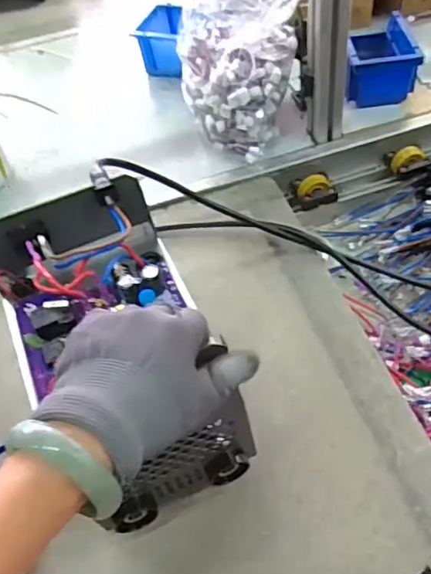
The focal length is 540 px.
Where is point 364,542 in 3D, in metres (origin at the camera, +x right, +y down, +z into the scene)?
(0.129, 0.221, 0.439)

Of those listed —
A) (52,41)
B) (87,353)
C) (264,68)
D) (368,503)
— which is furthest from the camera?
(52,41)

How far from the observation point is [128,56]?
1112 mm

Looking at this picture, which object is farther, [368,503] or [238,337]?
[238,337]

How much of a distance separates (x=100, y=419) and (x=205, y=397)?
69 millimetres

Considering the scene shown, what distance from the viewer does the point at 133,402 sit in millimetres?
297

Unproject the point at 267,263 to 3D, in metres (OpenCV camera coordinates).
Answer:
(0.063, -0.027, 0.649)

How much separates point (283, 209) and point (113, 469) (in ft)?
1.621

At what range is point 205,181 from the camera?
75.1cm

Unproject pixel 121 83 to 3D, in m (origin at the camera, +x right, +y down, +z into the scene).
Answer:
(-0.168, -0.366, 1.028)

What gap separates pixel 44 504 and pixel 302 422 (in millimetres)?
304

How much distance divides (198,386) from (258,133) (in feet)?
1.652

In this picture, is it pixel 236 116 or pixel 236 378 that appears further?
pixel 236 116

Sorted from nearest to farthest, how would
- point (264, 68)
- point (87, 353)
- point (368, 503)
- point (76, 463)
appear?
point (76, 463) → point (87, 353) → point (368, 503) → point (264, 68)

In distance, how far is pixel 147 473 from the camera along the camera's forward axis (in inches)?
16.47

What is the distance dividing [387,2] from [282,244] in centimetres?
53.2

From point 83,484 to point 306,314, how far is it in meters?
0.373

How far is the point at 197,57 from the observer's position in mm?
736

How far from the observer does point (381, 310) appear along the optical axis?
2.185 feet

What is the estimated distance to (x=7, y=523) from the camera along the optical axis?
0.846 ft

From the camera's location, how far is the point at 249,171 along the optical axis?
2.472 ft

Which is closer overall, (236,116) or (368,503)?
(368,503)

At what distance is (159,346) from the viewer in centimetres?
32.3
